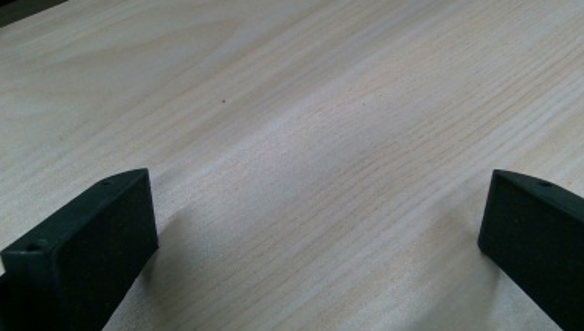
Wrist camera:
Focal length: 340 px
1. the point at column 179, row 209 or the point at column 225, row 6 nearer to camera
the point at column 179, row 209
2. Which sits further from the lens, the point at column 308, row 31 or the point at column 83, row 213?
the point at column 308, row 31
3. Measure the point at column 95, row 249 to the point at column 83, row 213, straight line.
0.8 cm
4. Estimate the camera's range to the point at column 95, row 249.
7.1 cm
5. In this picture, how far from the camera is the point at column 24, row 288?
6.0 cm
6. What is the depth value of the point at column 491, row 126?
16.4 cm
